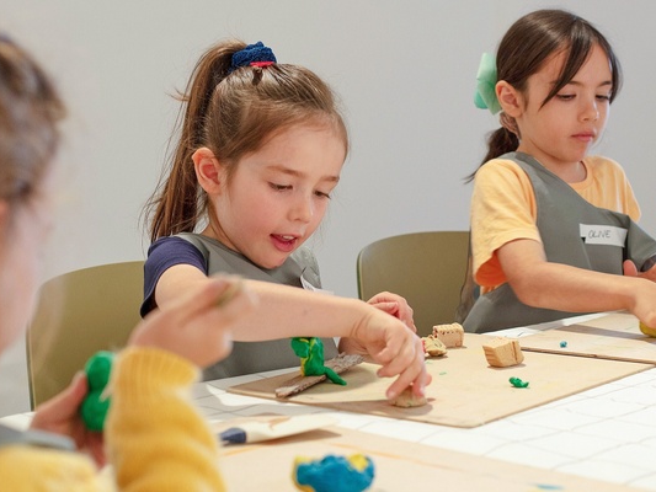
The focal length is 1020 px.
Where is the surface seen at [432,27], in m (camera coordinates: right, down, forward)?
(0.31, -0.66, 3.10)

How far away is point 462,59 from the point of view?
10.5 feet

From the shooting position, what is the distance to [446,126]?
10.4ft

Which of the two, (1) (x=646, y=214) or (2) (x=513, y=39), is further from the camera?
(1) (x=646, y=214)

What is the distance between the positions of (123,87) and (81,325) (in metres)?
0.97

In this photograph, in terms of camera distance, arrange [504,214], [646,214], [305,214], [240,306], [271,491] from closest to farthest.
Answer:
[240,306]
[271,491]
[305,214]
[504,214]
[646,214]

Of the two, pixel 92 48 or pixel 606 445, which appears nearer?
pixel 606 445

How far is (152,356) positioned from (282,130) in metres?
0.86

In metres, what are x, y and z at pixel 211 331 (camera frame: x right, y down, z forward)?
(-0.07, 0.05, 0.65)

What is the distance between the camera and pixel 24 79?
564 millimetres

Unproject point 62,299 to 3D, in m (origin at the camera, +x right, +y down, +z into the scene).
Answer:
(-0.40, 0.08, 1.51)

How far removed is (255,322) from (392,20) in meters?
1.94

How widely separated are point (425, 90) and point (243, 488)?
2440 mm

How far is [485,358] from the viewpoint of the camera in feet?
4.21

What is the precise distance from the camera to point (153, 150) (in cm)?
243

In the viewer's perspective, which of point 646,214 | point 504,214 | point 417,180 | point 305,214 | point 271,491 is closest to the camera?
point 271,491

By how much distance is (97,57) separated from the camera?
90.1 inches

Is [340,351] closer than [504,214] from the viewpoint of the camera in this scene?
Yes

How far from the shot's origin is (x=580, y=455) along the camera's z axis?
34.5 inches

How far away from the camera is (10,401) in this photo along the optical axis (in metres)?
2.21

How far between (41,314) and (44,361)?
0.10 m

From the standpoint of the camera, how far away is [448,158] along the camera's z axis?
3.21 m

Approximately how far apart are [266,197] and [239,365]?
0.81 feet
